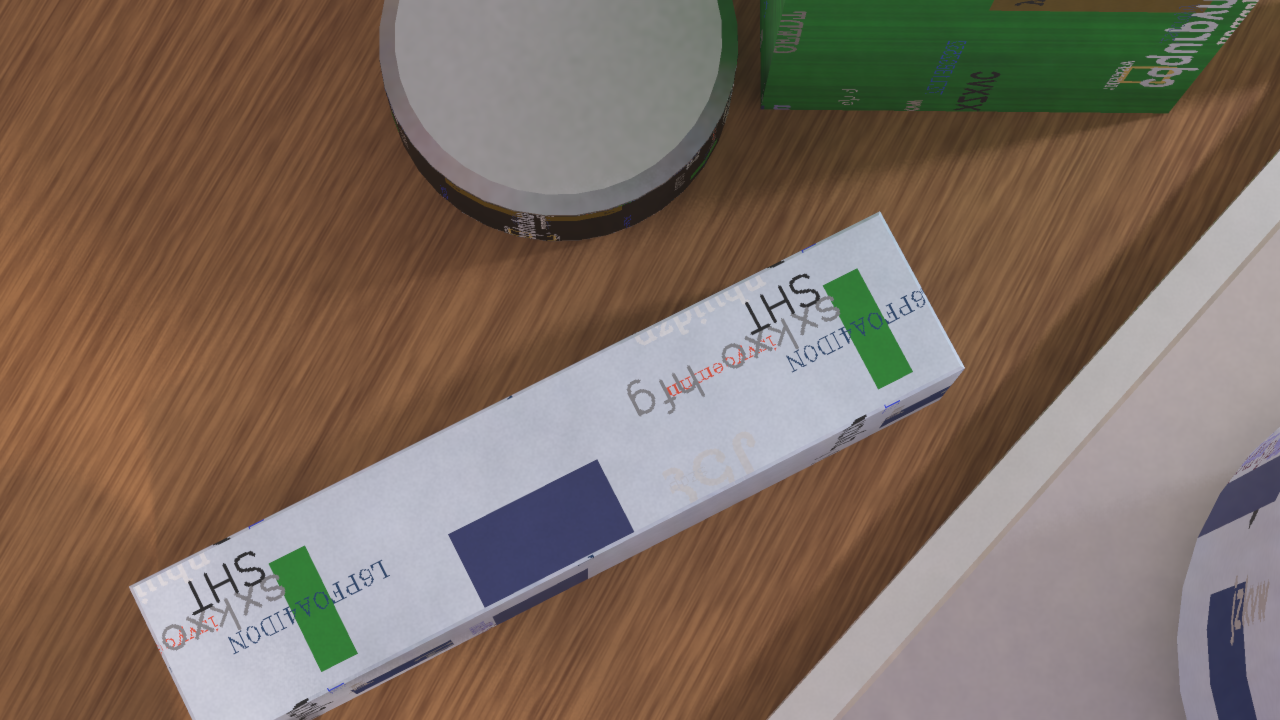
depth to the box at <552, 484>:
56.6 cm.
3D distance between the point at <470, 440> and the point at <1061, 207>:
16.3 cm.
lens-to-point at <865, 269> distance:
57.6 cm.
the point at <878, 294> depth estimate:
57.5 cm.
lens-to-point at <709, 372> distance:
57.1 cm.
